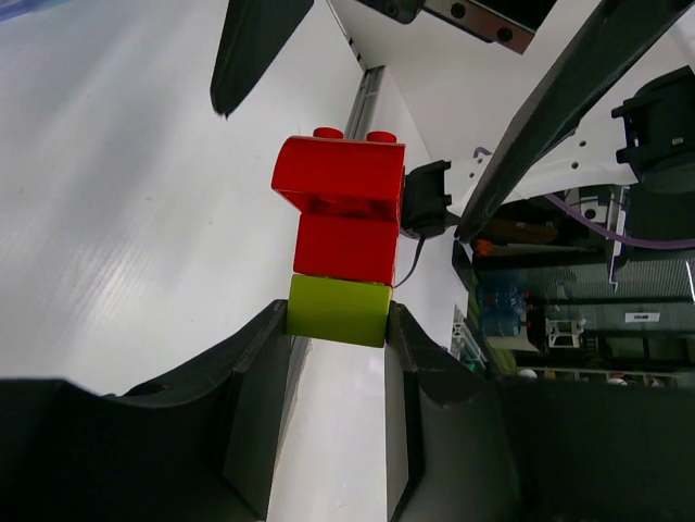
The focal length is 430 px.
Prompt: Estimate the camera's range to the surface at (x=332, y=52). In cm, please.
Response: approximately 60.2 cm

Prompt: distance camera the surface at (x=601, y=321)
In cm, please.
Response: approximately 427.9 cm

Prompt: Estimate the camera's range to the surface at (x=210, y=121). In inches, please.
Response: approximately 15.5 in

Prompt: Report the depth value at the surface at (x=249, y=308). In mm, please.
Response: approximately 421 mm

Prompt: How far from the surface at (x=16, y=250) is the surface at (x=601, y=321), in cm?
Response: approximately 491.8 cm

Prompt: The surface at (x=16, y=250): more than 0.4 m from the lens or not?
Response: no

